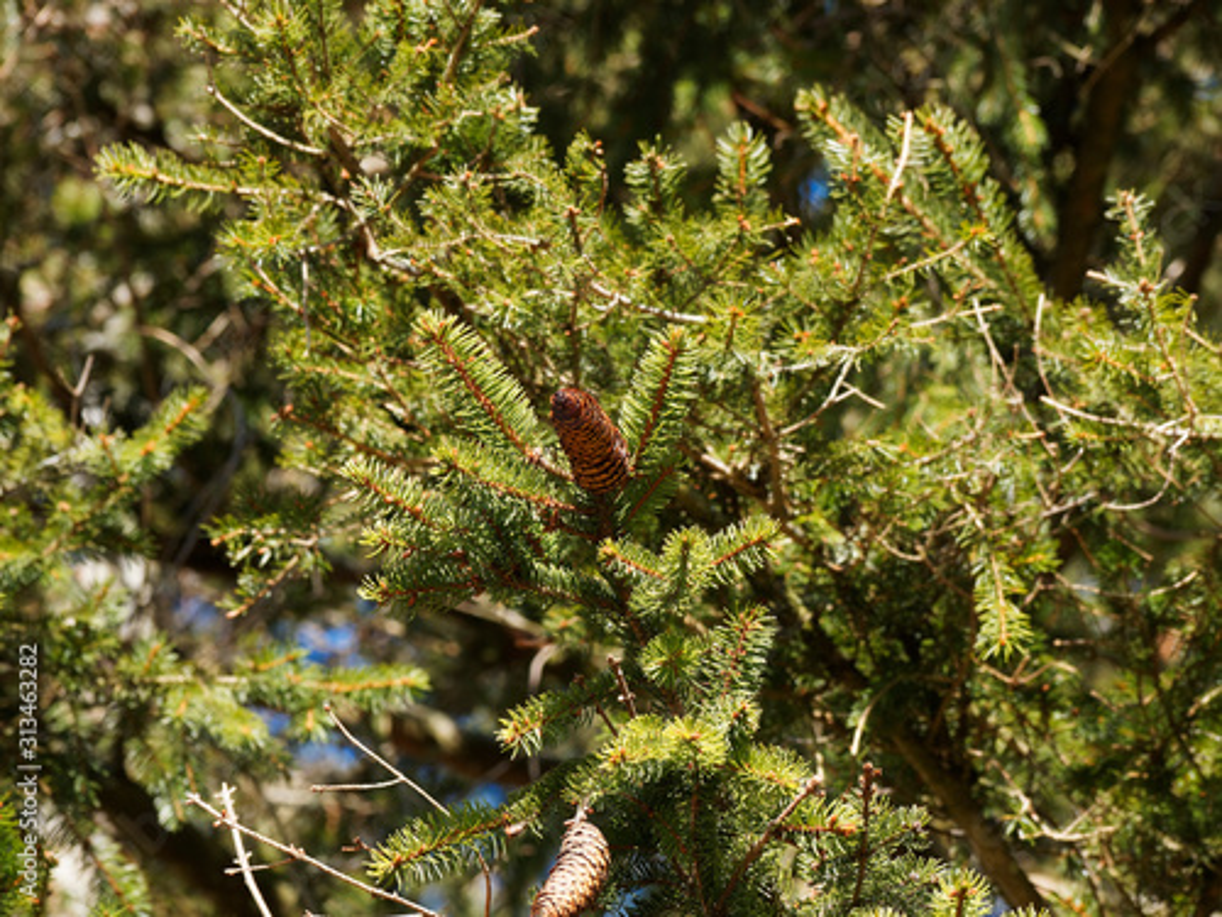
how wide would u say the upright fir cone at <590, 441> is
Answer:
My estimate is 3.7 cm.
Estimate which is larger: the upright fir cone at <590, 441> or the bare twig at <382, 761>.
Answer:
The bare twig wins.
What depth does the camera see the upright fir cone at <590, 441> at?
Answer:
I'd say 111.5 cm.
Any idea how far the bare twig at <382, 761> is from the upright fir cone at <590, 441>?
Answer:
approx 24.3 cm
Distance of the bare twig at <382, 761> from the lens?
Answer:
The camera is 111.1 cm from the bare twig at <382, 761>.
